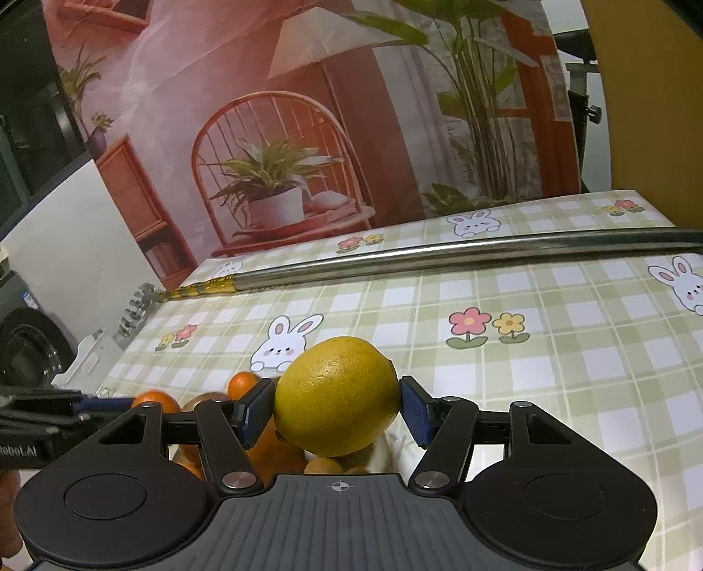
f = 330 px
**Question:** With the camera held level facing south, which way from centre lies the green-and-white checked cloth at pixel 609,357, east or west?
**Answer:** West.

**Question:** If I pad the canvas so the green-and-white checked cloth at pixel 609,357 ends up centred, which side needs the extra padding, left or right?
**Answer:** Right.

